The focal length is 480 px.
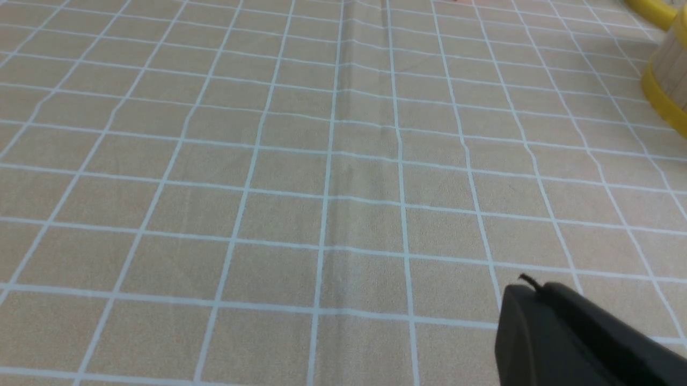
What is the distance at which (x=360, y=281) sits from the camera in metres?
0.248

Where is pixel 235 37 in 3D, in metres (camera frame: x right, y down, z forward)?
(-0.094, -0.137, 0.412)

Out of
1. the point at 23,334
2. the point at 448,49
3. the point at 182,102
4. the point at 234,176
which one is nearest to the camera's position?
the point at 23,334

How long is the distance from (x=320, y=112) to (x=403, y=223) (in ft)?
0.383

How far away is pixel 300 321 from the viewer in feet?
0.743

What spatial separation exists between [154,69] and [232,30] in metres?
0.089

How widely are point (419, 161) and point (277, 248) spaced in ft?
0.409

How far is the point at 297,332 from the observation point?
222 mm

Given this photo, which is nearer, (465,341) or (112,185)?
(465,341)

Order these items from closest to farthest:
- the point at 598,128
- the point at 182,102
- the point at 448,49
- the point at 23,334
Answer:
the point at 23,334, the point at 182,102, the point at 598,128, the point at 448,49

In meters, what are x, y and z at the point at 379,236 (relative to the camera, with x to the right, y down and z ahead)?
(0.018, 0.021, 0.273)

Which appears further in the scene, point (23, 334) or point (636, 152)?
point (636, 152)

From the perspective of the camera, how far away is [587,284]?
26.9cm

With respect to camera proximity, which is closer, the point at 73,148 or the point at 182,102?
the point at 73,148

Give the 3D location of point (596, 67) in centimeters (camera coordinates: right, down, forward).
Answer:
(24.0, -12.8, 47.0)

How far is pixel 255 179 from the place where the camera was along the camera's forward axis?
0.291 meters

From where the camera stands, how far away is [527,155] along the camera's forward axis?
352 millimetres

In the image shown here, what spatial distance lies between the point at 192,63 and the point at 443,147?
0.660 feet

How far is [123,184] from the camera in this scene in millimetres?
272

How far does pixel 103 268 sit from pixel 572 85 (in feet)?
1.333

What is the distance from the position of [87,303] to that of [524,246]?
0.230 metres

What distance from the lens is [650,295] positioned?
27.1cm

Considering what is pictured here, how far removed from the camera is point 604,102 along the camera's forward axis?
0.426 m
